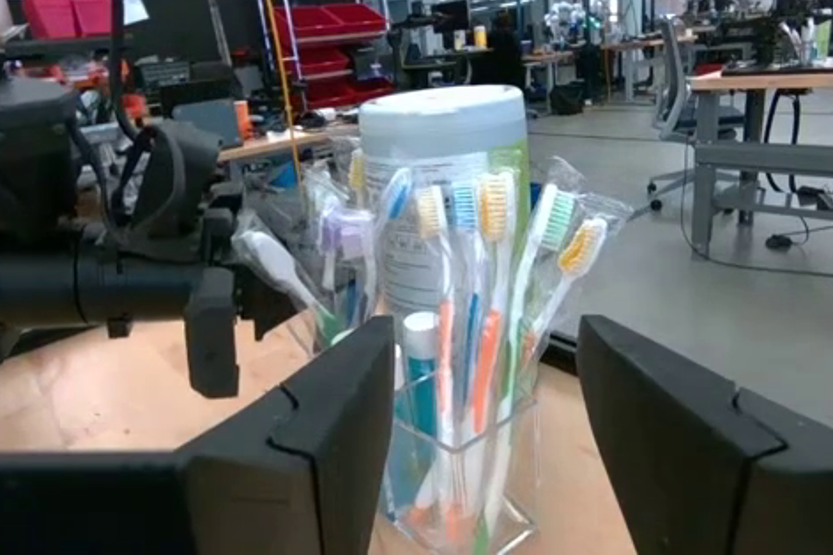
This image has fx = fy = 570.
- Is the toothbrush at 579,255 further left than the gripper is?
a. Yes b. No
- b.
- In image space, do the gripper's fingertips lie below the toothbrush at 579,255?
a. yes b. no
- a.
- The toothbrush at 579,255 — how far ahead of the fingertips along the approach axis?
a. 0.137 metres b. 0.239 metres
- a.
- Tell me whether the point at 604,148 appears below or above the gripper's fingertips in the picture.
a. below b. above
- b.
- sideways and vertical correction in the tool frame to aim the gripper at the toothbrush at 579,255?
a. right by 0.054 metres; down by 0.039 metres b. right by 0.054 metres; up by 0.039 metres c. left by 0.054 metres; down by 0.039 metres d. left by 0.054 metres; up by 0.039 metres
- a.
